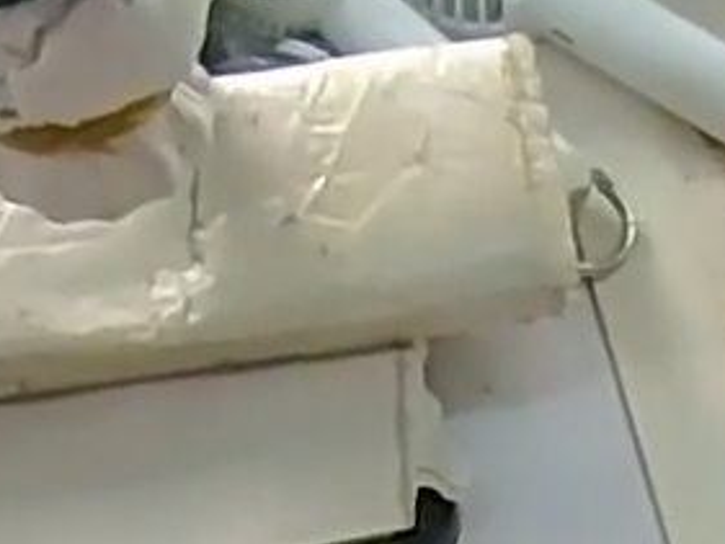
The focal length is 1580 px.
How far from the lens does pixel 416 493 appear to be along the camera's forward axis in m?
0.360

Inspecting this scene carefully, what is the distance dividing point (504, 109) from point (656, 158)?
0.068 metres

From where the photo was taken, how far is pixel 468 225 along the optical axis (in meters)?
0.374

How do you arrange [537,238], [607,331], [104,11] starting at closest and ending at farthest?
1. [104,11]
2. [537,238]
3. [607,331]

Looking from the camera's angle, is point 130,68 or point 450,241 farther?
point 450,241

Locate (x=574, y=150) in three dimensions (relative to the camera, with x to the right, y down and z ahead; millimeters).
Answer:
(58, -33, 429)

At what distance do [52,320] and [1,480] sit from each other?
0.038m

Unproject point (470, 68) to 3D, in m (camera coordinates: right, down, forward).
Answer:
(0.027, -0.052, 0.400)

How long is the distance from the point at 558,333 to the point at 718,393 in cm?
4.5

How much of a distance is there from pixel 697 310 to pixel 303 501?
11.8 cm

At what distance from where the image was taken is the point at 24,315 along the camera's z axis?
1.242ft

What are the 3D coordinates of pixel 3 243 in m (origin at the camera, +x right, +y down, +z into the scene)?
(-0.083, -0.007, 0.384)

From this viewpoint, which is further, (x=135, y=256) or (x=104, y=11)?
(x=135, y=256)

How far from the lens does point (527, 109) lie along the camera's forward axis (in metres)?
0.390

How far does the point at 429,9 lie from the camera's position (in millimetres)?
465

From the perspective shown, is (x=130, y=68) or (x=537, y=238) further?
(x=537, y=238)

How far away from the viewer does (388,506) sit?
357 millimetres

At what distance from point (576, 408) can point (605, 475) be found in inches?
0.80

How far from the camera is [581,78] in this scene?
0.456m

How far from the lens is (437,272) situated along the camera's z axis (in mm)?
370

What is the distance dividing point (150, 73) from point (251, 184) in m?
0.094

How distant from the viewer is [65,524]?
0.373 meters

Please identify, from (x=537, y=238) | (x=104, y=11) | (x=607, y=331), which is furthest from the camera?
(x=607, y=331)
